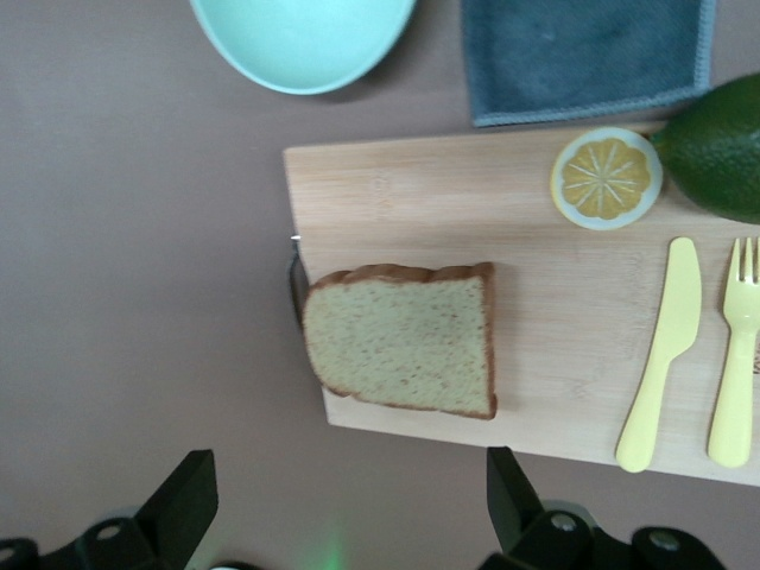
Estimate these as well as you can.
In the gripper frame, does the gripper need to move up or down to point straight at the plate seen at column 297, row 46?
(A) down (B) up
B
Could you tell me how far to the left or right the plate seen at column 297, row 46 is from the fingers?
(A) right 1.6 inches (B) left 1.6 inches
B
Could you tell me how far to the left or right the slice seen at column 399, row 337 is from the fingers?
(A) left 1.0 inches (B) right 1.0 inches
B
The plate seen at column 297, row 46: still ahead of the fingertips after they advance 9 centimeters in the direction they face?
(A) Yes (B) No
A
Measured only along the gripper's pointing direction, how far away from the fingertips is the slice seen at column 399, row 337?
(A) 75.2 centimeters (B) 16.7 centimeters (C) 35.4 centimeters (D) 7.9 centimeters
B
